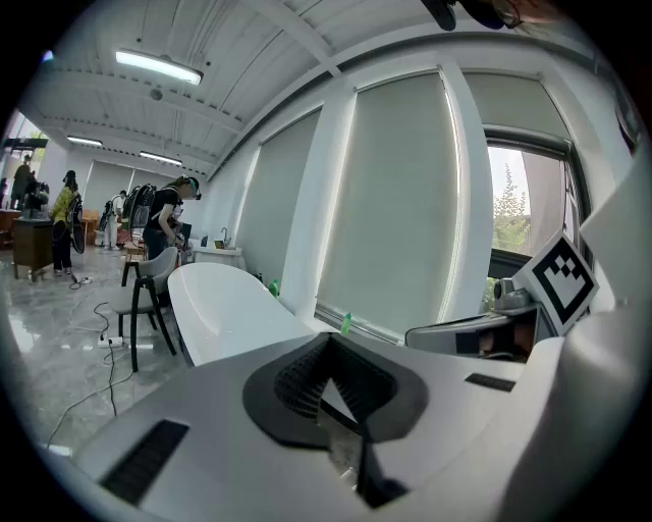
Weighing the spot at pixel [240, 265] against the spot at pixel [355, 196] for camera distance, the nearer is the spot at pixel [355, 196].
In the real scene, the spot at pixel [350, 355] and the spot at pixel [457, 267] are separated by 77.3 cm, point to point.
The photo places the spot at pixel [457, 267] at a depth of 58.2 cm.
The spot at pixel [234, 263] has a depth from the camera of 152.9 cm.
Between the spot at pixel [355, 196] and the spot at pixel [240, 265], the distance is 135.0 cm.
A straight line from the spot at pixel [328, 297] to the spot at pixel [234, 263] would be 115.6 cm long.
